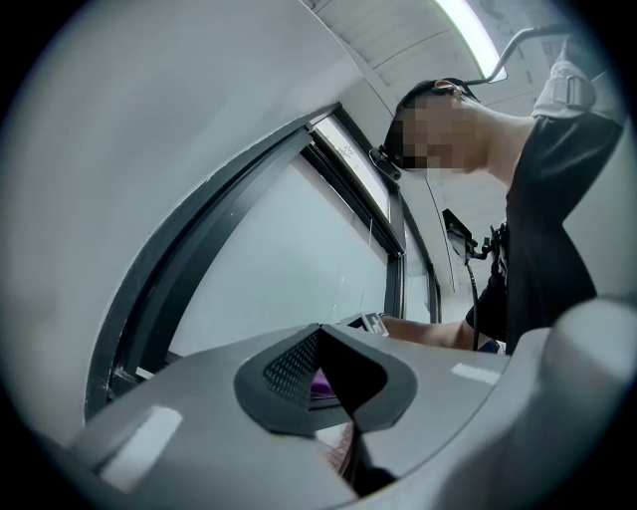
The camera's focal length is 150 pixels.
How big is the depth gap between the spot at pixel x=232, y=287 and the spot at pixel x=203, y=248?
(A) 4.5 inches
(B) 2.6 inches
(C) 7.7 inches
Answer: B
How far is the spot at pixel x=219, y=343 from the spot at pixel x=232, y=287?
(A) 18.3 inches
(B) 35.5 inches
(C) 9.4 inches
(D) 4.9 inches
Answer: D
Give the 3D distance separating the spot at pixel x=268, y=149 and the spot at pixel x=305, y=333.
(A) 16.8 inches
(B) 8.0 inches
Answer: A
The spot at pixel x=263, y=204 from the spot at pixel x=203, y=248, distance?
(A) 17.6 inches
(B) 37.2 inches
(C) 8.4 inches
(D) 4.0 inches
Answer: C
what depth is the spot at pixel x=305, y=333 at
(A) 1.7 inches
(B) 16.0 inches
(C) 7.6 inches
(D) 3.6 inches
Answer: D
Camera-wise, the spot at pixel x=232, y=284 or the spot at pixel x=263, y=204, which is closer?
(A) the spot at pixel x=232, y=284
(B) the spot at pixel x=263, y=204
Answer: A
